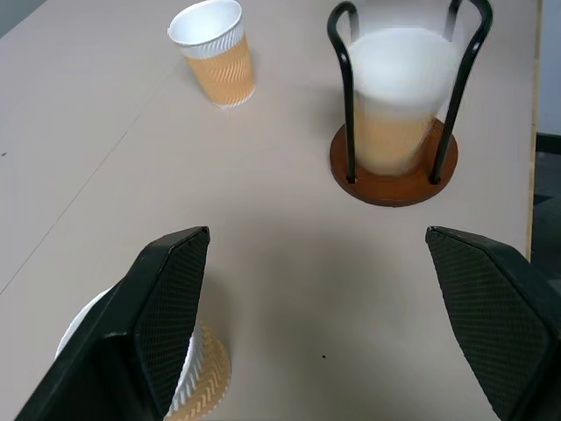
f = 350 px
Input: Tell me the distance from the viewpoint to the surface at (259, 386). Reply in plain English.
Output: Around 227 millimetres.
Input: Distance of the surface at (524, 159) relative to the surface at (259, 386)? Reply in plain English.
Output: It's about 268 millimetres.
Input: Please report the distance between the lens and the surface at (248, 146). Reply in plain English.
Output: Somewhere near 338 millimetres.
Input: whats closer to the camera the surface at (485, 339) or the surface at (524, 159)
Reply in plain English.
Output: The surface at (485, 339), by the look of it.
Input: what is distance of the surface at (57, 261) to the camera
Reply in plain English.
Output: Estimated at 314 millimetres.
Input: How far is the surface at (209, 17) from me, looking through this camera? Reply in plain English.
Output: The surface at (209, 17) sits about 330 millimetres away.
